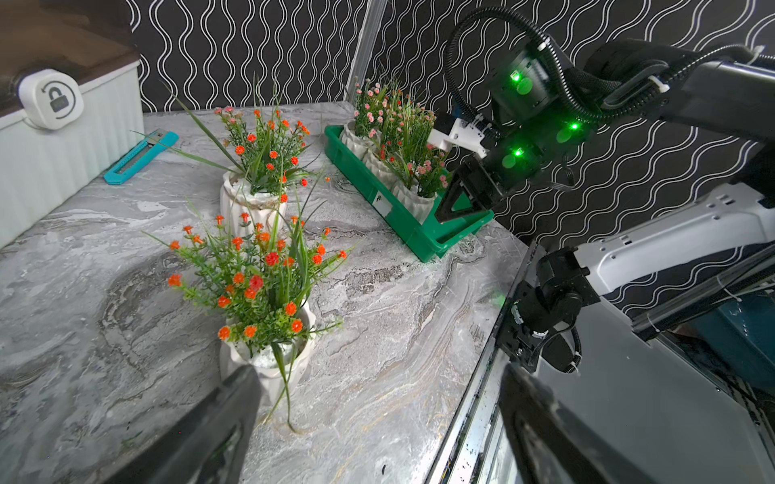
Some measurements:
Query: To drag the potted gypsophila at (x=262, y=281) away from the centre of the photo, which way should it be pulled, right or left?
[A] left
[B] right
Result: [A]
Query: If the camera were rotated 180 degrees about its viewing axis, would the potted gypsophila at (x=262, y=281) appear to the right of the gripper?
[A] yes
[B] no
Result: [A]
